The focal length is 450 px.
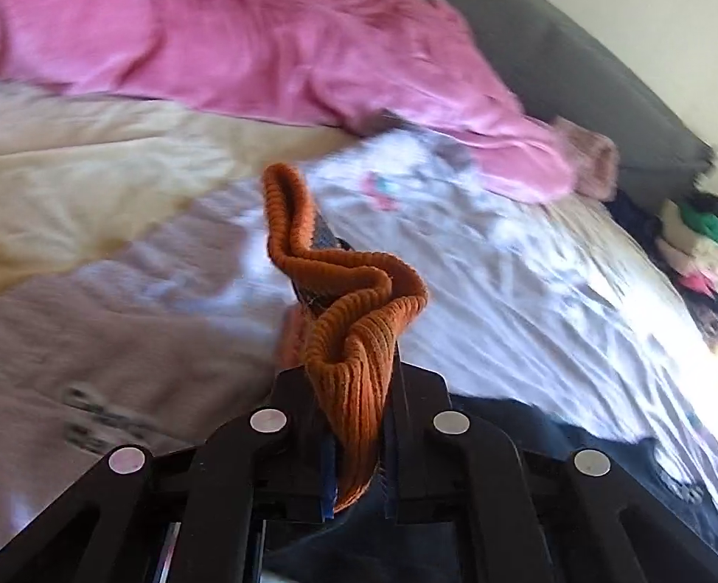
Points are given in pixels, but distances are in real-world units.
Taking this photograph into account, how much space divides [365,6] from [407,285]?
87.1cm

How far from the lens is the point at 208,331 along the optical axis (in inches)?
8.96

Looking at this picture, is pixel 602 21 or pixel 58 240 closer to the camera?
pixel 58 240

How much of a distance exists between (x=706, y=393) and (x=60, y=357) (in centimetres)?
101.5

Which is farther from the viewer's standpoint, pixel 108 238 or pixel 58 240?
pixel 108 238

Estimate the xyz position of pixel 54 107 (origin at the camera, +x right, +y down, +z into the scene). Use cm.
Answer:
(-24.9, -14.0, 28.7)

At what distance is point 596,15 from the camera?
1.69 meters

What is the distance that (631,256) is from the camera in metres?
1.35

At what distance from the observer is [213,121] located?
1.412 ft

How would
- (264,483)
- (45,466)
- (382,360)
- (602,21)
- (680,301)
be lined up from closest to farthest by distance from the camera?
(264,483) < (382,360) < (45,466) < (680,301) < (602,21)

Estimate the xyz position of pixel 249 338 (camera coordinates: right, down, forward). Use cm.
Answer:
(-5.8, 2.6, 23.9)

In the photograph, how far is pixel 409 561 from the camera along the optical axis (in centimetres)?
18.1

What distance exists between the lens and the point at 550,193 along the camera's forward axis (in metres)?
0.99

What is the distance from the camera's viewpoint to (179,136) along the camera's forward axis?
0.37m

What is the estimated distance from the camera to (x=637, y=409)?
44.2cm

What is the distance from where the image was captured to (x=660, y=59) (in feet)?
5.57

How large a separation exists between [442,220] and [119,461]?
0.49m

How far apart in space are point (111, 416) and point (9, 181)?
0.17 metres

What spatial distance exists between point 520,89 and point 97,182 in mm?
1910

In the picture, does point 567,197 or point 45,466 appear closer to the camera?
point 45,466

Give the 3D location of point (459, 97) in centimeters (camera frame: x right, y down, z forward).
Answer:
(17.4, -32.8, 71.4)

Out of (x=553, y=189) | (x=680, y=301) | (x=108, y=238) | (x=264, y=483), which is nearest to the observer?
(x=264, y=483)

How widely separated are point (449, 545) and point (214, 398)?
0.13 m
